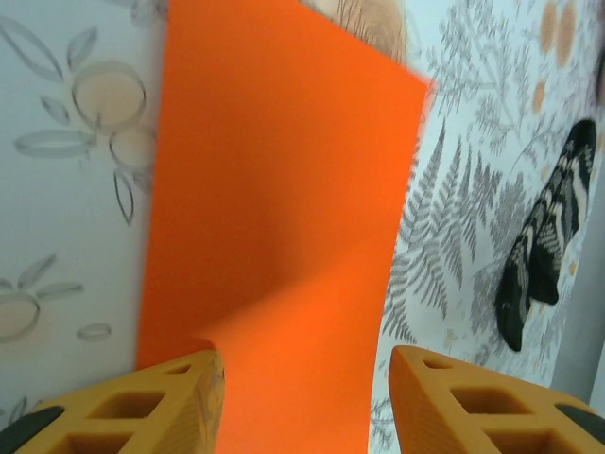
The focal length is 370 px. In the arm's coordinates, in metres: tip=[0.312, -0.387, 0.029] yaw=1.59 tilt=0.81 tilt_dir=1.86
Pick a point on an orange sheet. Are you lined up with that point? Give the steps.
Orange sheet: pixel (288, 122)
Where the gripper would land, going straight down: (265, 341)
Error right in the image ≈ 0.010 m
Error up in the image ≈ 0.059 m
Image right, in the arm's axes = (cos(yaw), sin(yaw)) = (cos(1.59), sin(1.59)) = (-0.019, 1.000)
Image up, in the arm's axes = (-sin(yaw), cos(yaw)) = (-1.000, -0.019)
Move = error right × image right + error up × image up = 0.010 × (-0.019, 1.000) + 0.059 × (-1.000, -0.019) = (-0.059, 0.009) m
New position = tip + move = (0.312, -0.387) + (-0.059, 0.009) = (0.253, -0.378) m
Length of the move = √((-0.059)² + 0.009²) = 0.060 m
Lined up (within 0.02 m)? 0.060 ≥ 0.02, so no
